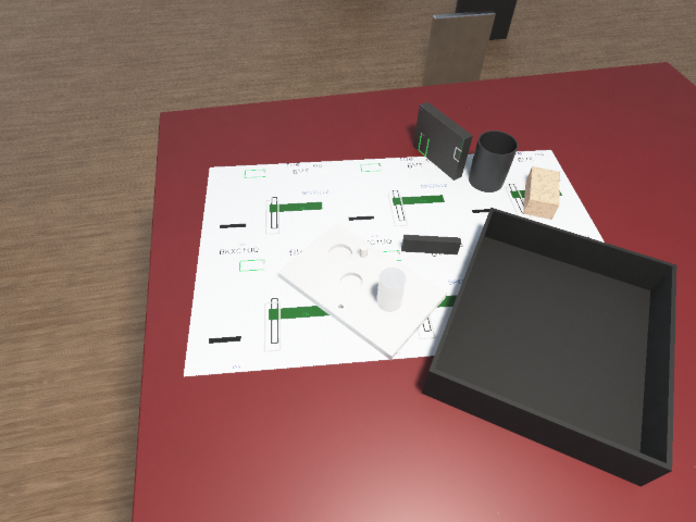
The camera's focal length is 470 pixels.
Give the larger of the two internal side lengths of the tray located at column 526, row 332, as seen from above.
22.4 centimetres

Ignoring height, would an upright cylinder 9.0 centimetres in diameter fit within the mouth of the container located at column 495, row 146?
no

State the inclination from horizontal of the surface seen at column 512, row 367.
0°

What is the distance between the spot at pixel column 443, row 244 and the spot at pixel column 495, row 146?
18.2 centimetres

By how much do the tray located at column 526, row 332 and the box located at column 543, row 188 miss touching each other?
6.1 centimetres

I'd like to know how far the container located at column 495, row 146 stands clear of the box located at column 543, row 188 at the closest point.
2.9 centimetres

